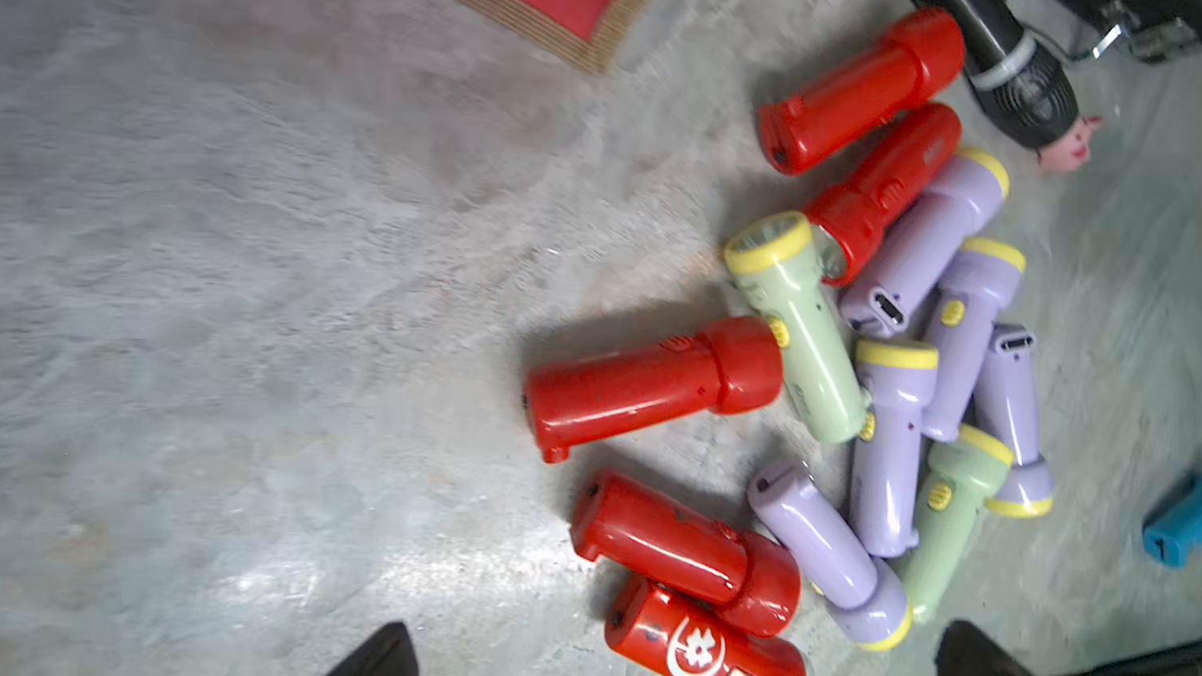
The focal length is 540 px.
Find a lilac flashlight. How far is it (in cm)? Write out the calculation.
Location: (959, 203)
Edge pixels: (858, 330), (992, 157)
Span in the image = sqrt((992 - 858)^2 + (330 - 157)^2) = 219 px
Actual span ≈ 12.6 cm
Depth = focal length * actual span / span in the image = 540 * 12.6 / 219 = 31.1 cm
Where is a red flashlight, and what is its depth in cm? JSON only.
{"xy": [719, 563], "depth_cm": 27.6}
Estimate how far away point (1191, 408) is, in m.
0.537
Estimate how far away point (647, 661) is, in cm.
26.9
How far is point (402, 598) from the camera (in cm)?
24.4
